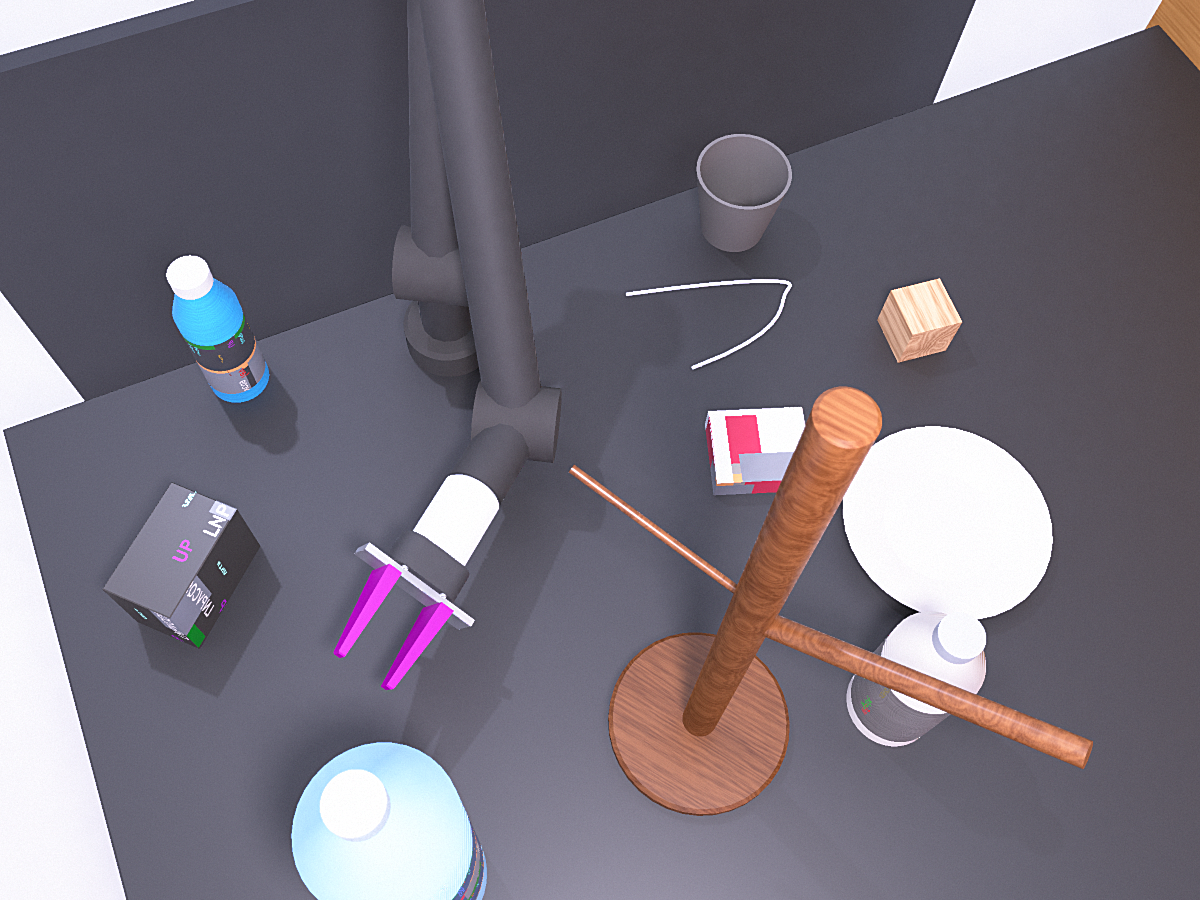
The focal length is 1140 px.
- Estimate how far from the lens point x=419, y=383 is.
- 974 mm
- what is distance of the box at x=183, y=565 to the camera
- 815 mm
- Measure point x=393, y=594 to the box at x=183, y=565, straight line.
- 159 mm
